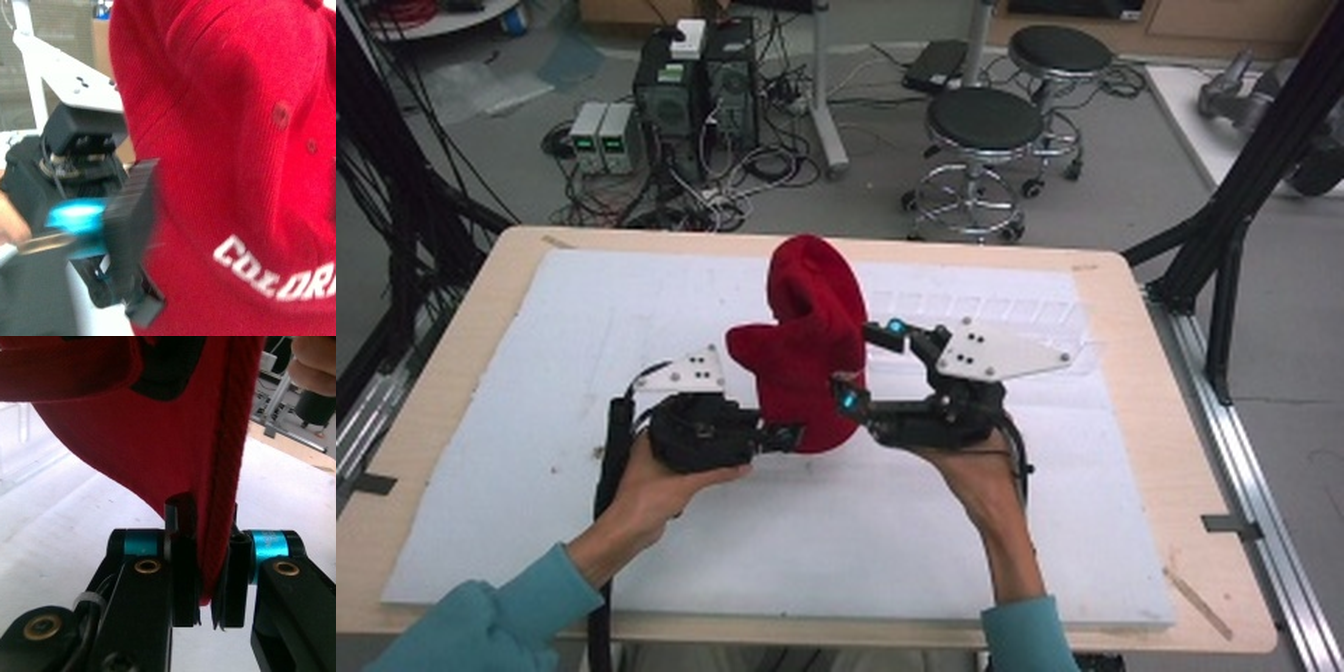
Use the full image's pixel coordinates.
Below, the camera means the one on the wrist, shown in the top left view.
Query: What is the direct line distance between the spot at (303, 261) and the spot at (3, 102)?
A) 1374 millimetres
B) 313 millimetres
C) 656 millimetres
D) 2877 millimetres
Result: D
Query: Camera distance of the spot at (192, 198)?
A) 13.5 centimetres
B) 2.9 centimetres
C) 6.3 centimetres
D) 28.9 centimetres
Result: A
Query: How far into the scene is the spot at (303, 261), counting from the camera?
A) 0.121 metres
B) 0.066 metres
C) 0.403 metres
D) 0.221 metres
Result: A
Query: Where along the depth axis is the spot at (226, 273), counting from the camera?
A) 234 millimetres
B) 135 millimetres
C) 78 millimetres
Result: B
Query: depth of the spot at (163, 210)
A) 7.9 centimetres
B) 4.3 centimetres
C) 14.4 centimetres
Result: C
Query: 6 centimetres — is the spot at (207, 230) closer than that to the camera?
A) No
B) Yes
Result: A
